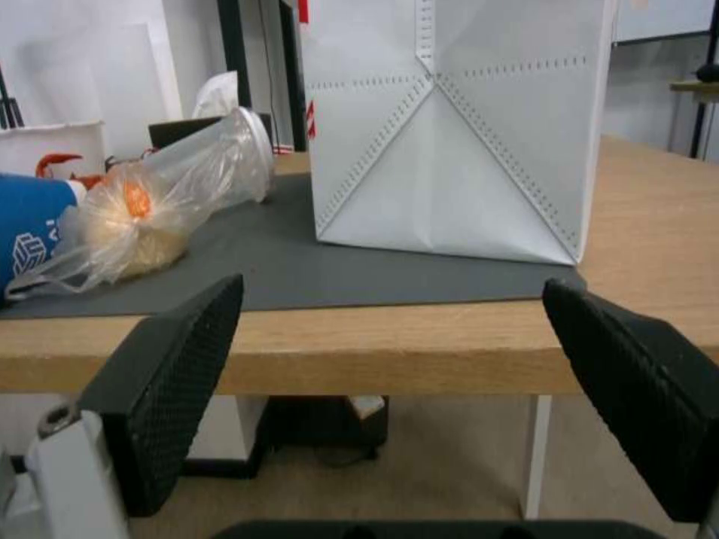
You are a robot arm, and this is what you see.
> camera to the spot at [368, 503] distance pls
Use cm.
100.5 cm
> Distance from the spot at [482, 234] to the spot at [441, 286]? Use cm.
4.7 cm
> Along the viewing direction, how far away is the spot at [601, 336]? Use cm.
9.2 cm
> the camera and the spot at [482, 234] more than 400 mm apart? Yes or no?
No
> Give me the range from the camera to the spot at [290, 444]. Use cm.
119.7 cm
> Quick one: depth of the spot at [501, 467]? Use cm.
106.3 cm
